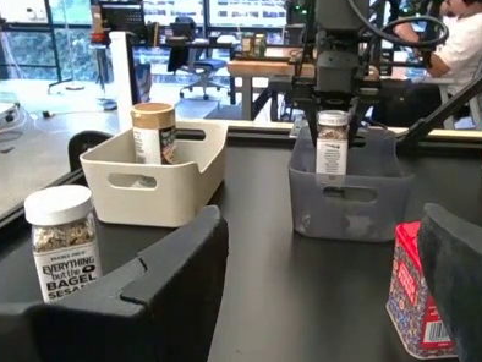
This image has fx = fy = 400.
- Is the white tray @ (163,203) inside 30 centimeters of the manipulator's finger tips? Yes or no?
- no
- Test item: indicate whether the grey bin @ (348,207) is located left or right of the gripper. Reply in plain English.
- With respect to the fingers, the grey bin @ (348,207) is located on the right.
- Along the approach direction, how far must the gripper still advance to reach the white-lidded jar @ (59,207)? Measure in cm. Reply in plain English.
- For the fingertips to be even with the white-lidded jar @ (59,207), the arm must advance 19.7 centimeters.
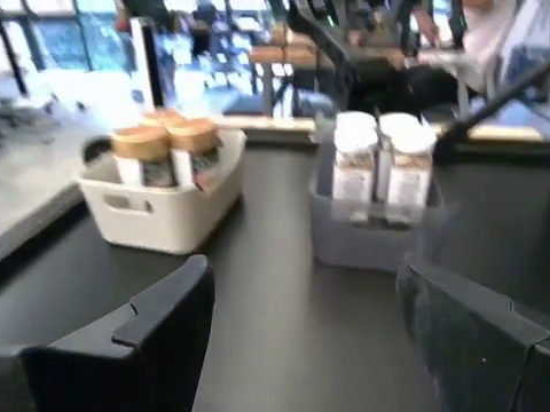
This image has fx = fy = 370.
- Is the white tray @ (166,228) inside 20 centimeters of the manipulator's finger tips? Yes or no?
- no
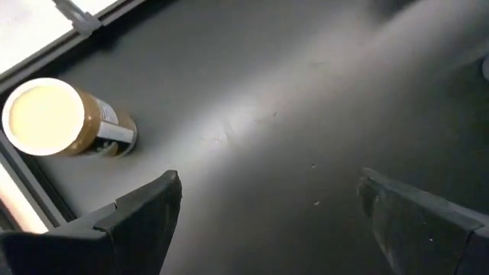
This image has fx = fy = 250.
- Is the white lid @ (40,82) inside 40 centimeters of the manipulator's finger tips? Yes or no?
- yes
